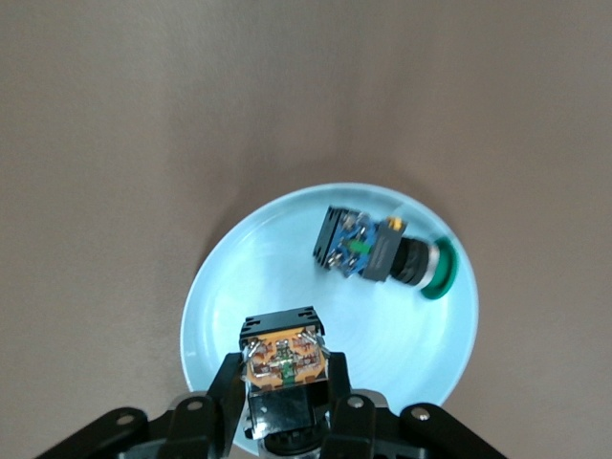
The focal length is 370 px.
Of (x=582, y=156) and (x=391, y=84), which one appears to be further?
(x=582, y=156)

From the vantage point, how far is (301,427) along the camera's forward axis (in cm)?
14.4

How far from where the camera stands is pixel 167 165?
205mm

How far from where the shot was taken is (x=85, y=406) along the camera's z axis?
0.226 metres

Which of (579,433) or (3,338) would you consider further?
(579,433)

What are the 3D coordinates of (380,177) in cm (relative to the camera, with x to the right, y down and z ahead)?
(4.4, -3.5, 22.8)

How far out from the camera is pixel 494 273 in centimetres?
25.7

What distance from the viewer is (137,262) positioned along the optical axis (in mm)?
213

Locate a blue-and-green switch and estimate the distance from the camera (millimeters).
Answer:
(379, 251), 202 millimeters

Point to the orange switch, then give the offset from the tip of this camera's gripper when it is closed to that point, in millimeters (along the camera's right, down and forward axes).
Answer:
(283, 357), offset (0, -12, -12)

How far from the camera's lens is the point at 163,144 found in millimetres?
202

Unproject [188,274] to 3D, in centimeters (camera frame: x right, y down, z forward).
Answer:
(-7.1, 2.5, 22.0)

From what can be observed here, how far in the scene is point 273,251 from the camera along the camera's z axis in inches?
8.73

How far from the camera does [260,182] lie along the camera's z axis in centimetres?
21.6

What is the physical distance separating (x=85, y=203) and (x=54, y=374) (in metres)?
0.106

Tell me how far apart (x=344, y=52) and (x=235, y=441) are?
9.47 inches

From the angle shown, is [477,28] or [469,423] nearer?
[477,28]

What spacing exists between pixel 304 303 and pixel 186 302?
0.233ft

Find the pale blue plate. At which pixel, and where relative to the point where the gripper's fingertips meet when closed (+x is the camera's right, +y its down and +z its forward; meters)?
[251,277], offset (-0.024, -0.036, 0.059)

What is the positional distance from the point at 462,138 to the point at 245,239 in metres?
0.148
